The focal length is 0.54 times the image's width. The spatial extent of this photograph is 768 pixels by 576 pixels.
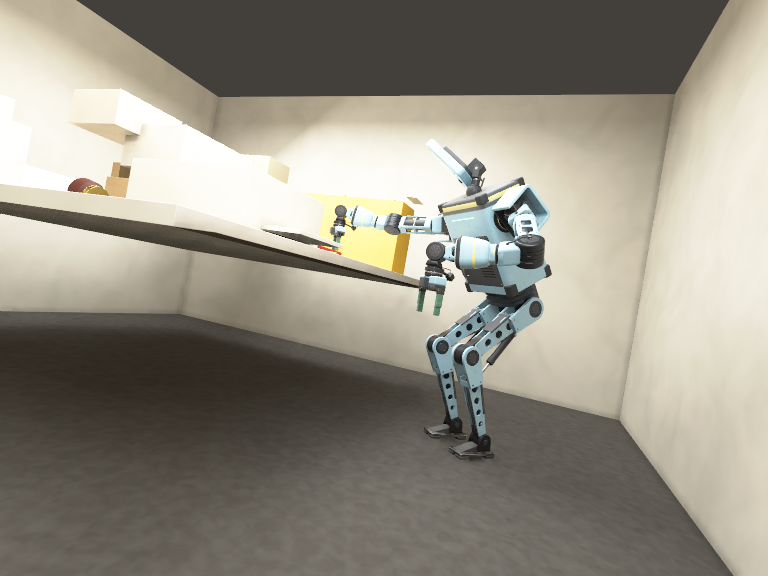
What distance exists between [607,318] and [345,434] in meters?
2.332

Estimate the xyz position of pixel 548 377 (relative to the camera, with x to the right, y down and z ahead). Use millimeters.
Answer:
(1286, 700, 3309)

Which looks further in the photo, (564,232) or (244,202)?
(564,232)

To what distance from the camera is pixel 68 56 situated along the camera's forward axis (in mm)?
3293

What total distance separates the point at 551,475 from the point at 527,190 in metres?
1.183

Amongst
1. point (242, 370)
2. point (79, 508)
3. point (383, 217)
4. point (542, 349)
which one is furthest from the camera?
point (542, 349)

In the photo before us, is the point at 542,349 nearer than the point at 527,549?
No

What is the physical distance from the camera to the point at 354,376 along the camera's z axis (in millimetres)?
3040

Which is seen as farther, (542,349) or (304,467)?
(542,349)

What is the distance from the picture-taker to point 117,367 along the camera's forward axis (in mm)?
2237

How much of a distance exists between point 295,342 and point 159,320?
4.228 feet

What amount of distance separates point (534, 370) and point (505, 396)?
0.322 metres

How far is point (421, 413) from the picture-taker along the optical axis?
237.6 cm

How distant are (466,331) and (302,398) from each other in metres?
0.944

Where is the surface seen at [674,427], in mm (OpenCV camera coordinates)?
(1325, 636, 1932)

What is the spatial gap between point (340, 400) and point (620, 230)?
2443 mm

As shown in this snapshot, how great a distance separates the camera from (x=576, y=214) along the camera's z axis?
3.319m

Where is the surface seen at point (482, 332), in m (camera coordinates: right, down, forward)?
(0.432, 0.195, 1.855)

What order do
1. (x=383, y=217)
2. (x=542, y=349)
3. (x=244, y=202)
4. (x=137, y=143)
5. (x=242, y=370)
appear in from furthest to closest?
(x=542, y=349) → (x=242, y=370) → (x=383, y=217) → (x=137, y=143) → (x=244, y=202)

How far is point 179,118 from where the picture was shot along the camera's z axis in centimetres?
429.4

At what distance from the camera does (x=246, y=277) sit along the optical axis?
4402 mm

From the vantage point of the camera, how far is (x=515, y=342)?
3.414 meters

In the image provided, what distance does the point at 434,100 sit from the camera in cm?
380.2
